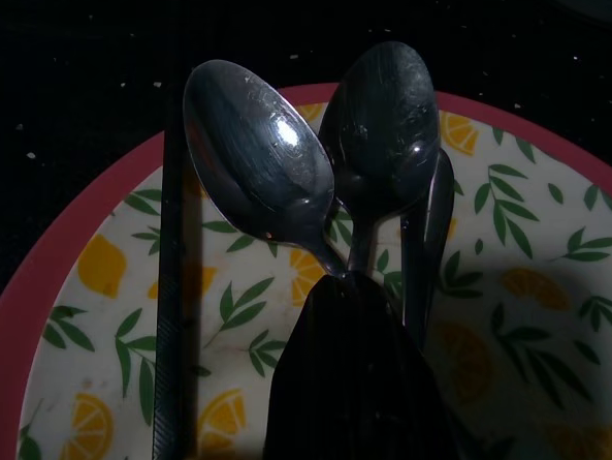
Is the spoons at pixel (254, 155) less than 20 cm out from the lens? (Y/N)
Y

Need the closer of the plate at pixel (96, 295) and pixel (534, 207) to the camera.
The plate at pixel (96, 295) is the nearer one.

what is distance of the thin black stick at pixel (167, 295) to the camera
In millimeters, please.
I'd estimate 116 mm.

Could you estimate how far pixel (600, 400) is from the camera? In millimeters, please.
Around 117 mm.

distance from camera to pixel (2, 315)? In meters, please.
0.112 m.

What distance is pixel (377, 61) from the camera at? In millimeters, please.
Estimated at 123 mm.

